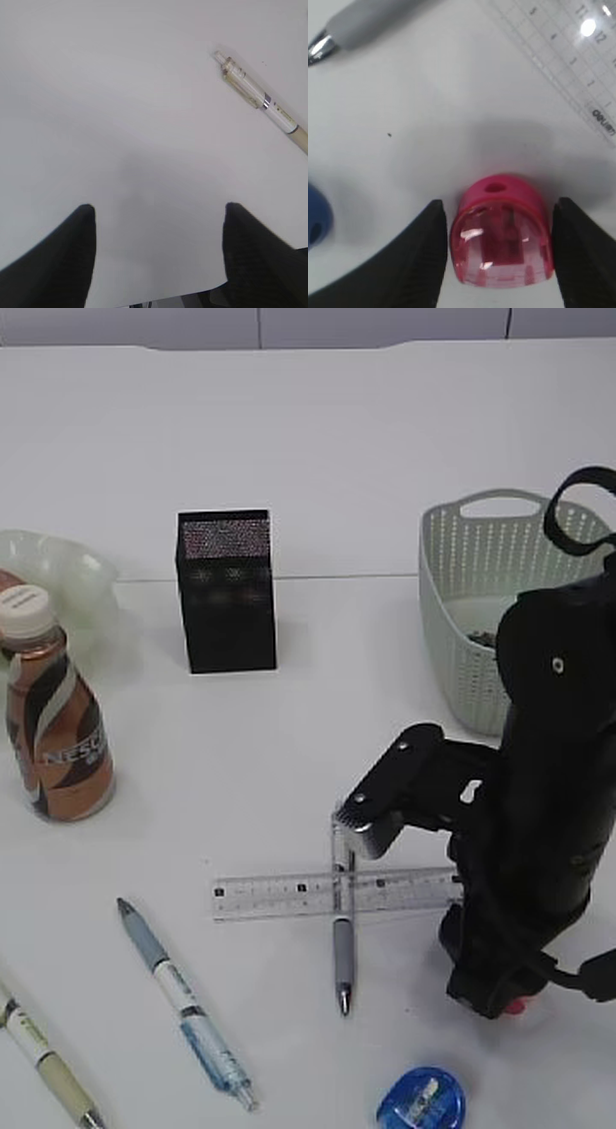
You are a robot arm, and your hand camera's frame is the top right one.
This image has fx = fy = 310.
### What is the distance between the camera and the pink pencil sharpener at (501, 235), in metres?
0.111 metres

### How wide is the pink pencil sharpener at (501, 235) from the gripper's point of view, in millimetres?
35 millimetres

